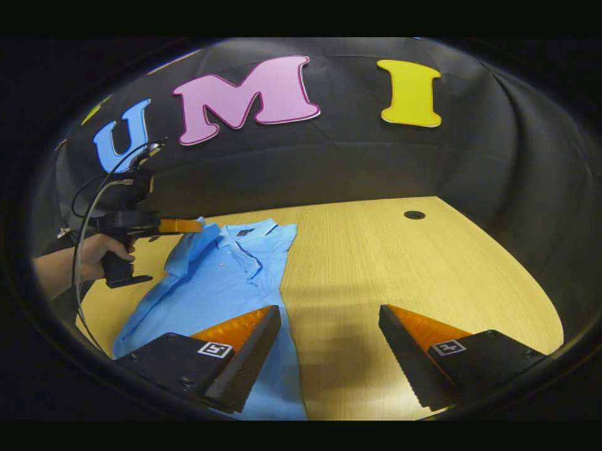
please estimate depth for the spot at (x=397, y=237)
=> That's 14.3 in.
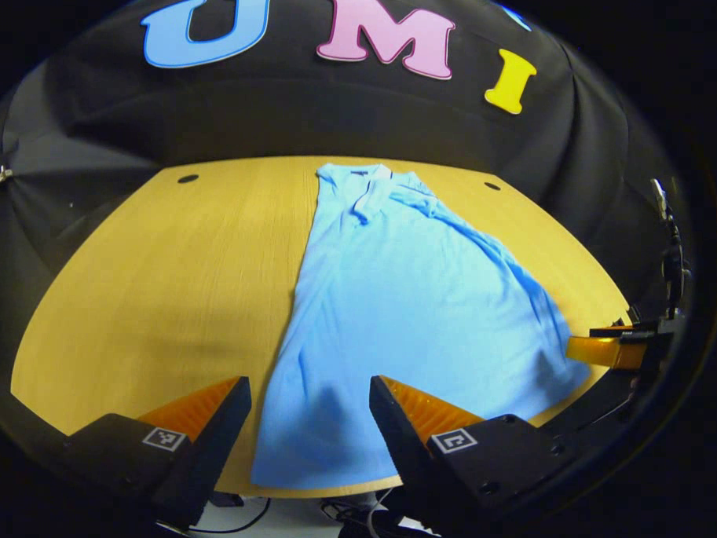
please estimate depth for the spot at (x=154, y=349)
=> That's 6.6 in.
